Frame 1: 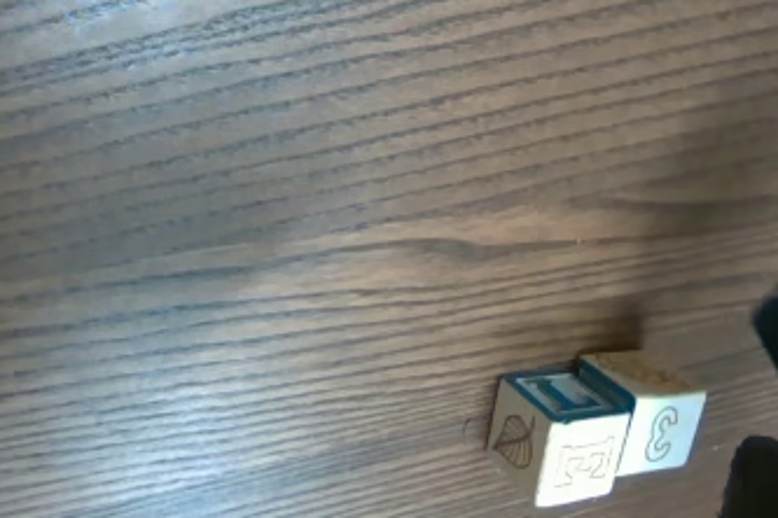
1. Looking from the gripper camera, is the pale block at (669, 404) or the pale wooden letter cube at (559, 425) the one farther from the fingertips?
the pale block
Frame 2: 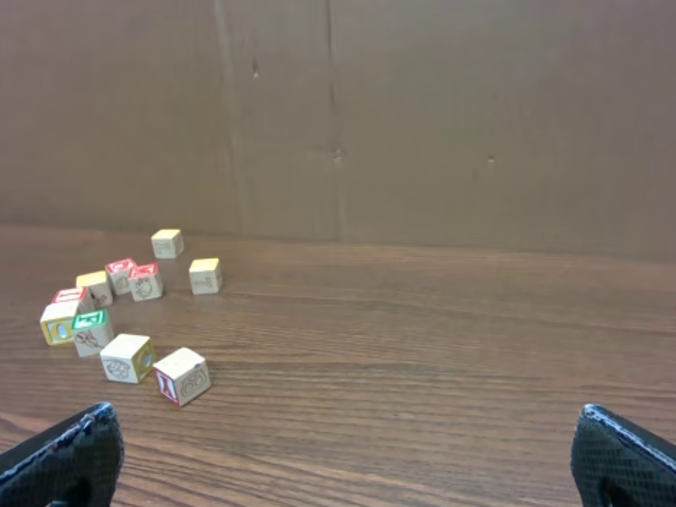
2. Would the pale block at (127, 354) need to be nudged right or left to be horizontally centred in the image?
right
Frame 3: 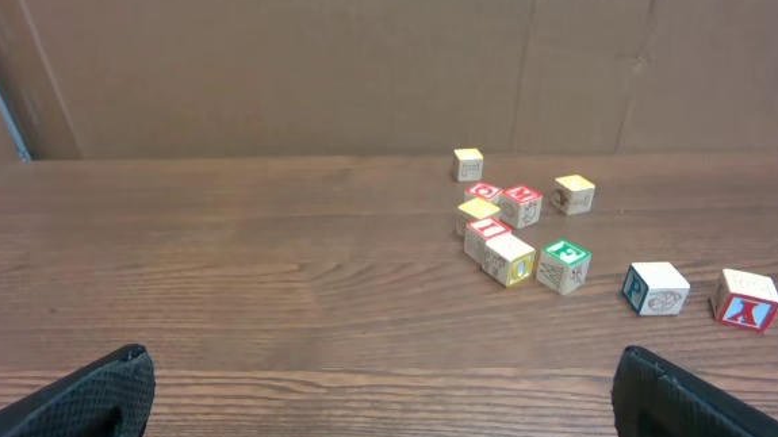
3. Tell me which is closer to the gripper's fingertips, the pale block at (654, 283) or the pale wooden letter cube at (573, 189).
the pale block
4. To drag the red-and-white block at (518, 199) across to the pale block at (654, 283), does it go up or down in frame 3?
down
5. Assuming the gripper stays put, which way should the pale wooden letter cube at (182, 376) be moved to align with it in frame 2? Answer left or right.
right
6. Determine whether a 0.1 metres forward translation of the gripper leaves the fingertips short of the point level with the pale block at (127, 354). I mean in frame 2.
yes
